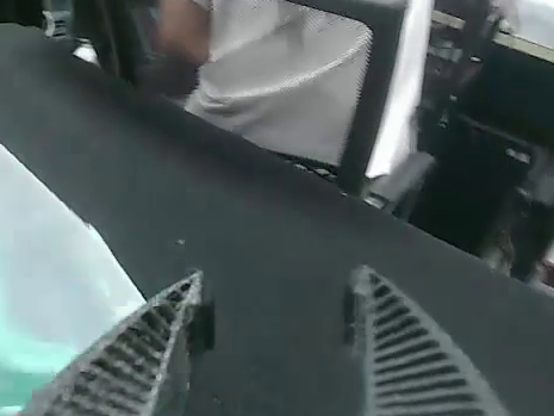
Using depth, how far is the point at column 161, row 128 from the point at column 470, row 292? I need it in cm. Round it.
32 centimeters
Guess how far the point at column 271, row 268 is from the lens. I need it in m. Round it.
0.41 meters
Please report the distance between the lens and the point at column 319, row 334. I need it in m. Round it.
0.38 meters
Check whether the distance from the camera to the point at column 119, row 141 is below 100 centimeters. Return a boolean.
true
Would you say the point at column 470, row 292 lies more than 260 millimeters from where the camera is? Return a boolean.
true
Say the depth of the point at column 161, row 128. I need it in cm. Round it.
53 centimeters
